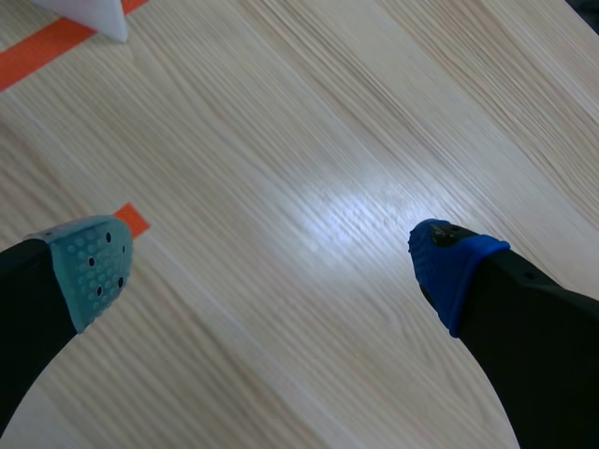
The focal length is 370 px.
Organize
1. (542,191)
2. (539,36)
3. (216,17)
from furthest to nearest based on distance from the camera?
(539,36)
(542,191)
(216,17)

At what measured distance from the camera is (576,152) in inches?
11.75

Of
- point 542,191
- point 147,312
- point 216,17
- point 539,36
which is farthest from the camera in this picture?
point 539,36

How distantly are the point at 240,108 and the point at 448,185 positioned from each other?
157 mm

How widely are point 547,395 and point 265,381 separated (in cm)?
17.2

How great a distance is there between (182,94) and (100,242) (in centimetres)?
15.9

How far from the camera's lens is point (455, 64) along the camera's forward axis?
0.29m

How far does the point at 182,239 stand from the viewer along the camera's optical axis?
218 millimetres

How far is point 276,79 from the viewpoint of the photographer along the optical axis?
251mm

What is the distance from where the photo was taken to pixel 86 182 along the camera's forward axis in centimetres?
21.1

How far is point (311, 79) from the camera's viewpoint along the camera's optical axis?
0.842 ft

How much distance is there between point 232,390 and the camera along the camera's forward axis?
8.21 inches

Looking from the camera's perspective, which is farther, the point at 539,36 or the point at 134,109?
the point at 539,36

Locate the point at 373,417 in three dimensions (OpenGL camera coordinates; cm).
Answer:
(4.2, -12.0, -22.4)

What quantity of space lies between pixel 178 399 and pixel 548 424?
0.19 meters

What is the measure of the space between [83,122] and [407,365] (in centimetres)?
25.1

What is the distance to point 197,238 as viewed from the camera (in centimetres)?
22.0

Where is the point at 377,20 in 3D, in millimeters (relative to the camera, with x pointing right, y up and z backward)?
(56, 156, -279)

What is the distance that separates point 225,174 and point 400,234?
123 millimetres

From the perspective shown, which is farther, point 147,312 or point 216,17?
point 216,17

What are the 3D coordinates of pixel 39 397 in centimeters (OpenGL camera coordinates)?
(-13.8, -9.1, -18.7)

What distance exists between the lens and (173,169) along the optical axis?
22.4 centimetres

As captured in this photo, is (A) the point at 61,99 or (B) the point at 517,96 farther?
(B) the point at 517,96
